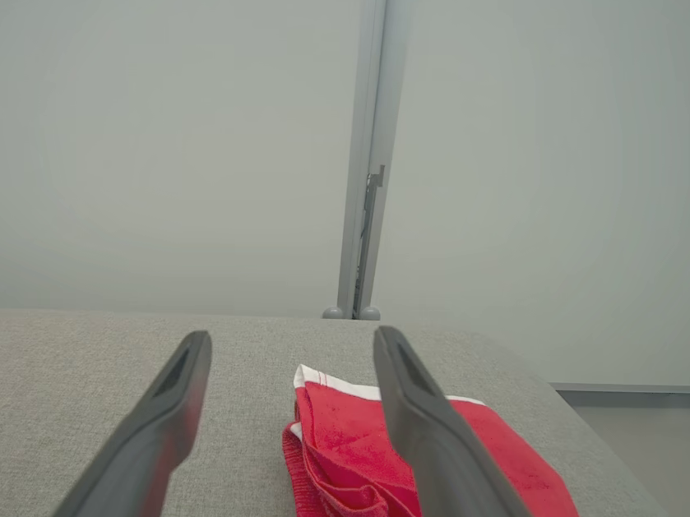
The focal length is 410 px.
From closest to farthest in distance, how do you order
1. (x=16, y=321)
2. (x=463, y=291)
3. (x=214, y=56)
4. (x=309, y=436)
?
1. (x=309, y=436)
2. (x=16, y=321)
3. (x=214, y=56)
4. (x=463, y=291)

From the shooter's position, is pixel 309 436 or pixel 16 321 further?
pixel 16 321

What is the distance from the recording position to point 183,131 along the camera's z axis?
65.4cm

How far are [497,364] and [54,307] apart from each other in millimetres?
784

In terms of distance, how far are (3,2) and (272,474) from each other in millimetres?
761

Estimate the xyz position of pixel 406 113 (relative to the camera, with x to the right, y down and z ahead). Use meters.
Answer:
(0.093, -0.229, 0.694)

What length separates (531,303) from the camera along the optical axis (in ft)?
2.792

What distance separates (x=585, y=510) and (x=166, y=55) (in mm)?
727

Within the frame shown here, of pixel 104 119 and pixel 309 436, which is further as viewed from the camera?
pixel 104 119

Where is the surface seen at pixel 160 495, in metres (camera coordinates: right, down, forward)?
(-0.033, 0.043, 0.065)

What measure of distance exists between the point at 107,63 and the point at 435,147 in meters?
0.533

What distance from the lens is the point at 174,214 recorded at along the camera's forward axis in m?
0.697

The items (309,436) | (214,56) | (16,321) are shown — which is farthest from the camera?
(214,56)

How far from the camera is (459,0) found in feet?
2.143

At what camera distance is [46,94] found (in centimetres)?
60.7

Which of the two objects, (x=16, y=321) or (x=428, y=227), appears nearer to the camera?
(x=16, y=321)

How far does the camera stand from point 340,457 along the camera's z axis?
0.199 m

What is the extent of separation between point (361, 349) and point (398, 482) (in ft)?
0.714

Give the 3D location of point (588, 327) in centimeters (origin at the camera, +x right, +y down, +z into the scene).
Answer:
(49.2, 14.4, 88.9)

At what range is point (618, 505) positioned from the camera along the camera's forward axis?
0.278 m

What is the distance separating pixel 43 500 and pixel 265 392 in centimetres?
16.5

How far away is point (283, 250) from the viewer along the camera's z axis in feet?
2.441

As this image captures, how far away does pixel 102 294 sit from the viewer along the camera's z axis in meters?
0.728
